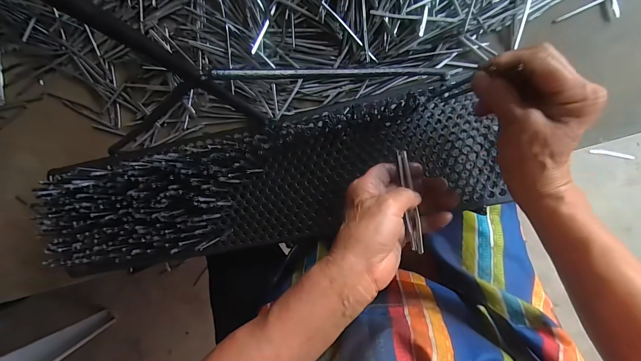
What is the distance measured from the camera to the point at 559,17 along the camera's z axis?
40.4 centimetres

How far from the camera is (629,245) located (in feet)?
2.818

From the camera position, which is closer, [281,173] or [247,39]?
[281,173]

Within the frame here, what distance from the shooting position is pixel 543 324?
372 millimetres

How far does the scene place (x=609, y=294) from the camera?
0.246 m

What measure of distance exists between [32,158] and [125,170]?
309 mm

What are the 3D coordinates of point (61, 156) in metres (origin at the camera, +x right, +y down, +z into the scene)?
(-0.436, -0.041, 0.538)

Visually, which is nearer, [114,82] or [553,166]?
[553,166]

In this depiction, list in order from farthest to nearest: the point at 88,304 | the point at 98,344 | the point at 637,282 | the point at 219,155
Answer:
the point at 88,304 > the point at 98,344 > the point at 219,155 > the point at 637,282

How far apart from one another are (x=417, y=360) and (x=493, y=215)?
0.254m

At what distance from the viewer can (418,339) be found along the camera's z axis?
0.267m

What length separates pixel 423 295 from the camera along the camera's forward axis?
35.9cm

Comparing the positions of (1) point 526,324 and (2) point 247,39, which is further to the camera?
(2) point 247,39

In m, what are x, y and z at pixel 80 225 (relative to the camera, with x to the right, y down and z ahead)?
(-0.282, 0.053, 0.376)

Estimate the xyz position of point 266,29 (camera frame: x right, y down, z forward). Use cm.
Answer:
(-7.6, -21.4, 45.2)

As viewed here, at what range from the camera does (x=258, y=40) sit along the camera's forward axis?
17.32 inches

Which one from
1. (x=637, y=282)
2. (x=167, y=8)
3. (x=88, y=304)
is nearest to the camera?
(x=637, y=282)

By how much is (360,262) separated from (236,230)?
190 millimetres

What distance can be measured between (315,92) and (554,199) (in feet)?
1.010

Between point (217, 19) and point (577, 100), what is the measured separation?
456 millimetres

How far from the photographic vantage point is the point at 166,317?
106.2cm

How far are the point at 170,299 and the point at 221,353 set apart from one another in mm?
929

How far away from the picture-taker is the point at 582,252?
25.2 cm
